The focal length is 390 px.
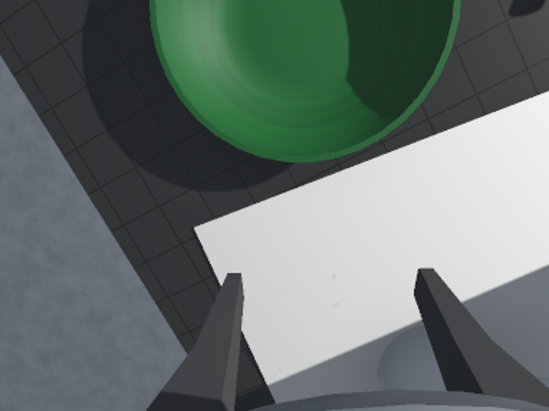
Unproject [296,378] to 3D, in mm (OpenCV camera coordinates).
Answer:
(15, 111, 259)

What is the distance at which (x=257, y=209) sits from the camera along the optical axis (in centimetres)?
23.2

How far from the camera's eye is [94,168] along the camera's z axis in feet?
0.788

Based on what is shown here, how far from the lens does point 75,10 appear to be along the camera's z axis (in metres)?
0.217

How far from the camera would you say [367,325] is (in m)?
0.243

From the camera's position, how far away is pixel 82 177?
242mm

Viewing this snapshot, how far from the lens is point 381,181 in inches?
8.65

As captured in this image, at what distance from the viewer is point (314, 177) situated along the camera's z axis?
0.740 ft

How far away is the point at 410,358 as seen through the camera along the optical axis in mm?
218

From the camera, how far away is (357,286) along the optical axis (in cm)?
23.8
